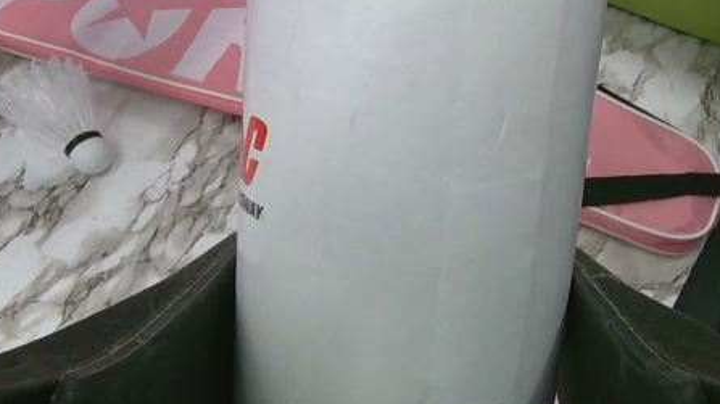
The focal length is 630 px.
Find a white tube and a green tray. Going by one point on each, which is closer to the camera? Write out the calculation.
White tube: pixel (421, 60), depth ≈ 8.3 cm
Green tray: pixel (711, 4), depth ≈ 48.5 cm
Depths: 8.3 < 48.5
Answer: white tube
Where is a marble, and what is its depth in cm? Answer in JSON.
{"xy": [28, 245], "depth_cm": 40.8}
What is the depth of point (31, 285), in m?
0.392
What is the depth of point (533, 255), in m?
0.096
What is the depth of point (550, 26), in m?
0.089
